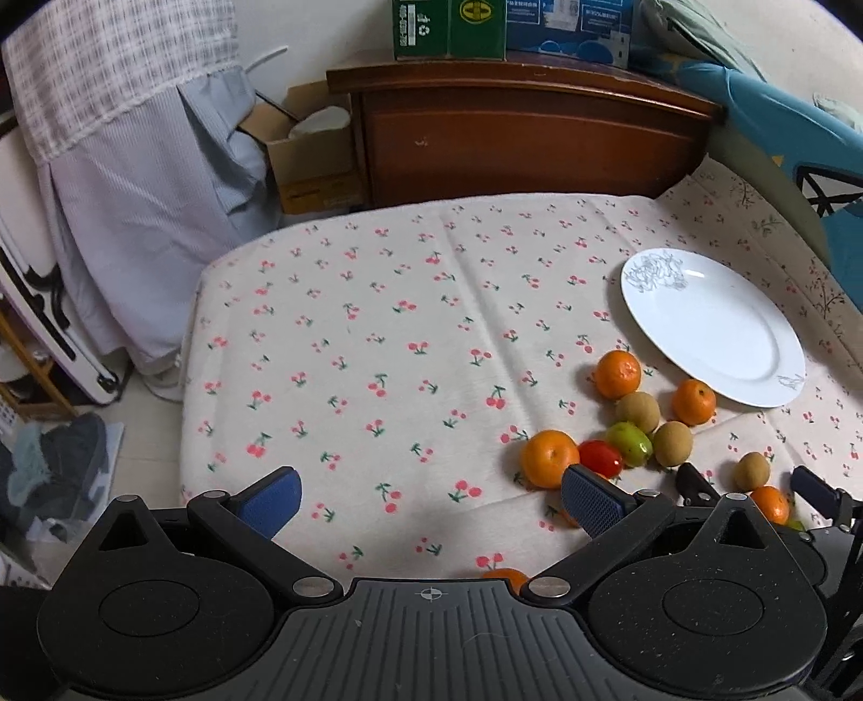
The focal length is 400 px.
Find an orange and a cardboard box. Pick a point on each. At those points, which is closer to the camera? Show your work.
Orange: at (546, 456), depth ≈ 20.3 cm
Cardboard box: at (316, 173), depth ≈ 52.5 cm
Comparison: 20.3 < 52.5
Closer to the camera: orange
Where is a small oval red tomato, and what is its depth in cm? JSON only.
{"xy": [600, 456], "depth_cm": 20.7}
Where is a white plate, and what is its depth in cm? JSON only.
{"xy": [705, 317], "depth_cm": 30.1}
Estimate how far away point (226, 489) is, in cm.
21.2
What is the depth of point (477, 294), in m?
0.32
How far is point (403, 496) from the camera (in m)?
0.21
